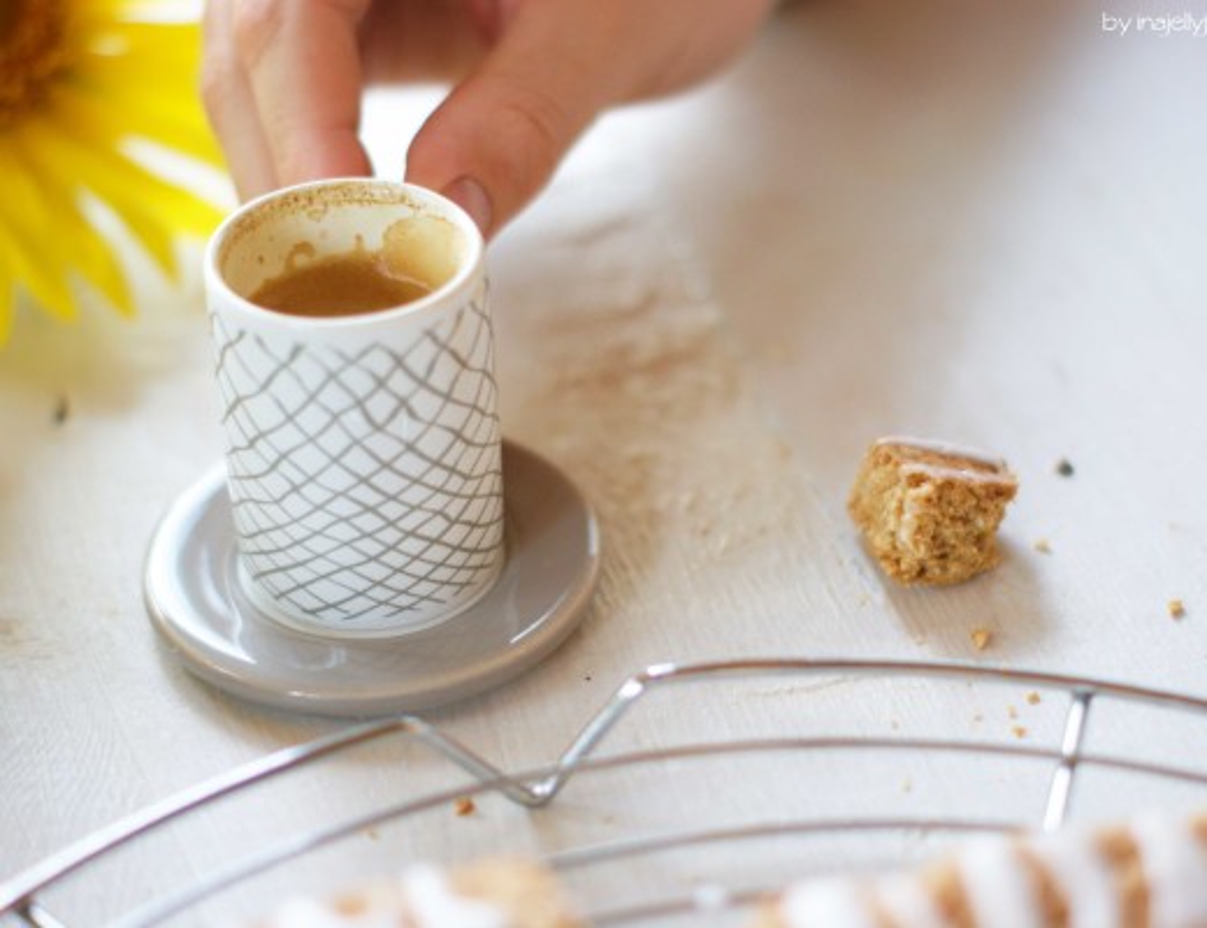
The breadth of the cookie piece seen at 931,509 is about 30 millimeters.
From one end to the other, the cup rim is roughly 53 millimeters.
At its longest, the gray saucer seen at 377,664 measures roughly 85 millimeters.
The distance from the camera to the cookie piece seen at 931,509 is 498 millimeters.
The estimated width of the white espresso cup is 51 millimeters.
